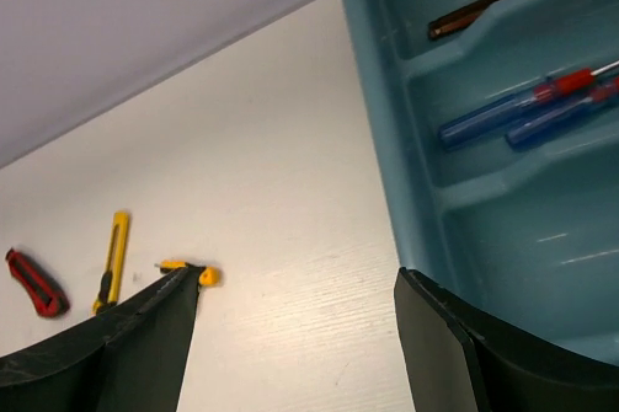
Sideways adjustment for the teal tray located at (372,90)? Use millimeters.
right 58 millimeters
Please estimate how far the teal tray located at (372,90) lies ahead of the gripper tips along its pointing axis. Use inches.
9.0 inches
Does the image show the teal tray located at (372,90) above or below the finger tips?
above
